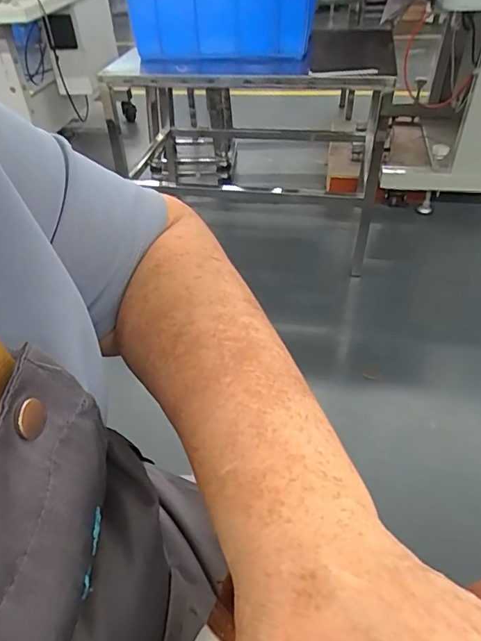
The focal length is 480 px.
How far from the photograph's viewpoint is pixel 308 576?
0.14 metres

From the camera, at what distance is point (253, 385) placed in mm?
197

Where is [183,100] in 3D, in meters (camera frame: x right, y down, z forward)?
(-0.270, -1.040, 2.278)

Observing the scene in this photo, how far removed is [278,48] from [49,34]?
887mm

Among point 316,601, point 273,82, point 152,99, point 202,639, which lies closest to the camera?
point 316,601

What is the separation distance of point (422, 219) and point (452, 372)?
0.79m

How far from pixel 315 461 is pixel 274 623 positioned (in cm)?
5.4

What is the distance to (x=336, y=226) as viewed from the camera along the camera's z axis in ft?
6.32

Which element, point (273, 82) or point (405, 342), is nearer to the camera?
point (273, 82)

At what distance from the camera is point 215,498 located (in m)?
0.17

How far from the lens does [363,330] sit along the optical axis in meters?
1.44

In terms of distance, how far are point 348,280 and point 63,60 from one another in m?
1.29

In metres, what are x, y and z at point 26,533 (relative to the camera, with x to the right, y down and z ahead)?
(-0.069, 0.069, 0.149)

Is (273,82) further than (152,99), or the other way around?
(152,99)

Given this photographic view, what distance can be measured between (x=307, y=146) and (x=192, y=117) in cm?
57.1

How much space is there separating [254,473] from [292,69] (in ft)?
4.48

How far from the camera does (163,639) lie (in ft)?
0.80

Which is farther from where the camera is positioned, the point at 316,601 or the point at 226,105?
the point at 226,105

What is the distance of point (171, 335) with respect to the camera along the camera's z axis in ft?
0.76

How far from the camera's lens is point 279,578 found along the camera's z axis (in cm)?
14.1

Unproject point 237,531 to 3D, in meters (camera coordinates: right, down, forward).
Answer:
(-0.001, 0.070, 0.157)

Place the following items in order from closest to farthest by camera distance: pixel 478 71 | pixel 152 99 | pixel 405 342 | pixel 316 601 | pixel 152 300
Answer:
1. pixel 316 601
2. pixel 152 300
3. pixel 405 342
4. pixel 478 71
5. pixel 152 99

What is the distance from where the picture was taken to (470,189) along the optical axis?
5.877 ft
